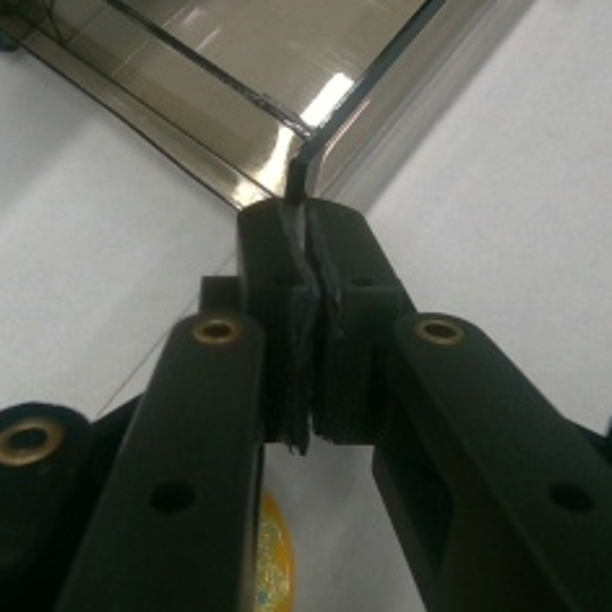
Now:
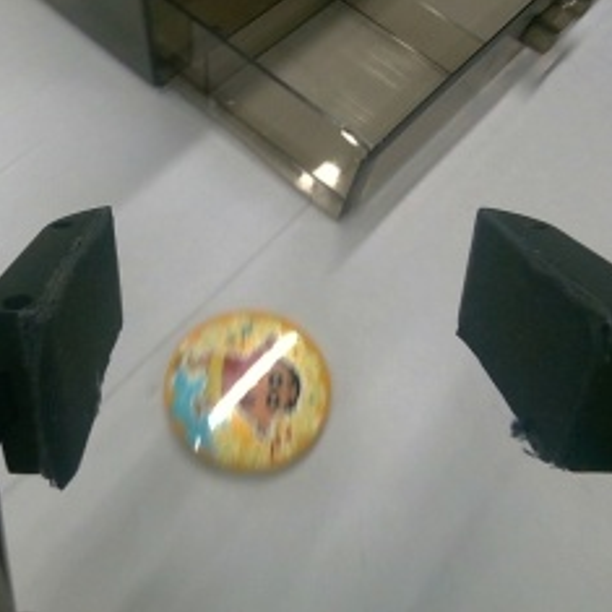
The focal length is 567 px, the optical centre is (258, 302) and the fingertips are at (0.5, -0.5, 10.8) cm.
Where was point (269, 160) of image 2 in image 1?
[181, 156]
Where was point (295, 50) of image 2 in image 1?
out of view
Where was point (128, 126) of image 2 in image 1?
out of view
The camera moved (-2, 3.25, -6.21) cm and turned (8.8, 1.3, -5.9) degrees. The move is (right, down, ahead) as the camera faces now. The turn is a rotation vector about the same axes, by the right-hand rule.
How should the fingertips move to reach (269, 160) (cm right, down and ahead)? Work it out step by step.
Match in image 1: (181, 156)
Lens distortion: small
Corrected for the turn = (181, 156) rotated by (-8.8, -1.3, 5.9) degrees = (181, 238)
Shift in x = 181 - 269 = -88 px
Pixels from centre = 181 - 258 = -77 px
Depth = (focal length * move right - pixels from centre * move ahead) / shift = (567 * (-2) - (-77) * (-6.21)) / (-88) = (-1134 - 478.17) / (-88) = -1612.17 / (-88) = 18.3 cm
Right of the camera = (x - centre x) * depth / focal length = (269 - 258) * 18.3 / 567 = 0.4 cm
Down from the camera = (y - centre y) * depth / focal length = (160 - 302) * 18.3 / 567 = -4.6 cm
From the fingertips = (right, down, depth) - fingertips = (0.4, -4.6, 18.3) - (0.5, -0.5, 10.8) = (-0.1, -4.1, 7.5) cm
Between the fingers? no
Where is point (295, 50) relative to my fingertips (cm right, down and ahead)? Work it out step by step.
Match in image 1: out of view, so can't triangulate
Depth by eye ~ 21.0 cm
Right of the camera = (x - centre x) * depth / focal length = (295 - 258) * 21.0 / 567 = 1.4 cm
Down from the camera = (y - centre y) * depth / focal length = (50 - 302) * 21.0 / 567 = -9.3 cm
From the fingertips = (right, down, depth) - fingertips = (1.4, -9.3, 21.0) - (0.5, -0.5, 10.8) = (0.9, -8.8, 10.2) cm
Between the fingers? no
